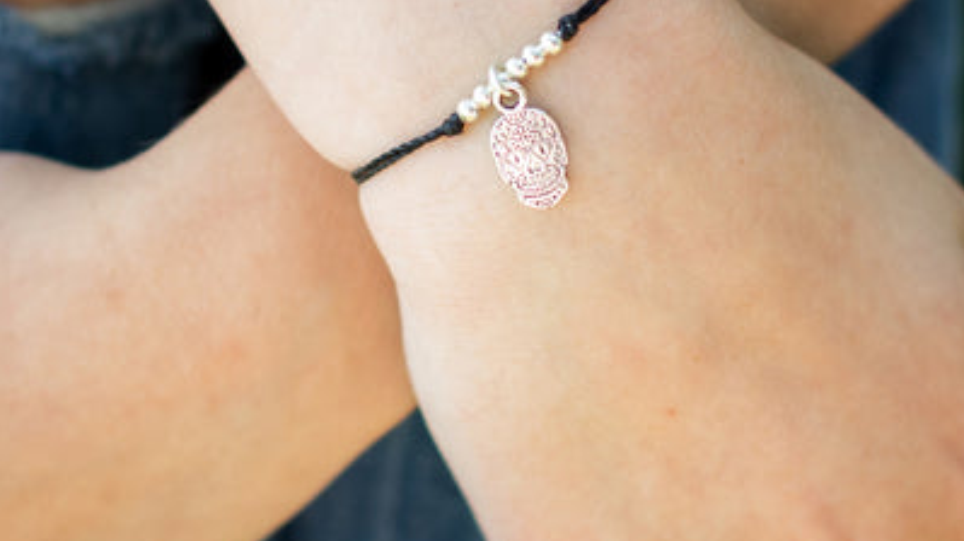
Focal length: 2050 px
gripper aperture needed for the sugar skull charm?
=> 0.4 inches
what depth is the sugar skull charm at
(A) 10.4 inches
(B) 2.3 inches
(C) 6.3 inches
(D) 3.8 inches
=> (A) 10.4 inches
